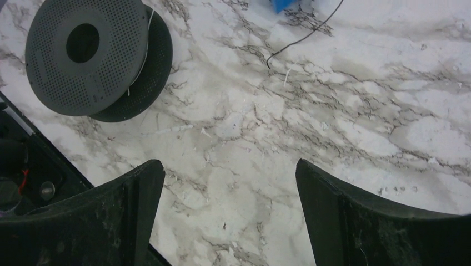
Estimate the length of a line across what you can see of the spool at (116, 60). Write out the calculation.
Real size ≈ 20.4 cm
Edges: (26, 60), (171, 60)
Size in the image = 171 - 26 = 145 px
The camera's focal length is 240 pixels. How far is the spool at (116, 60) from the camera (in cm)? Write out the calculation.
Depth = focal length · real size / size in the image = 240 · 20.4 / 145 = 33.8 cm
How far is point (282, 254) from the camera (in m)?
0.298
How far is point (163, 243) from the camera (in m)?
0.338
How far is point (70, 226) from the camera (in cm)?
6.7
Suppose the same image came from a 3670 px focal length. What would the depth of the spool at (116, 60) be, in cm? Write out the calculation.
Depth = focal length · real size / size in the image = 3670 · 20.4 / 145 = 516.3 cm
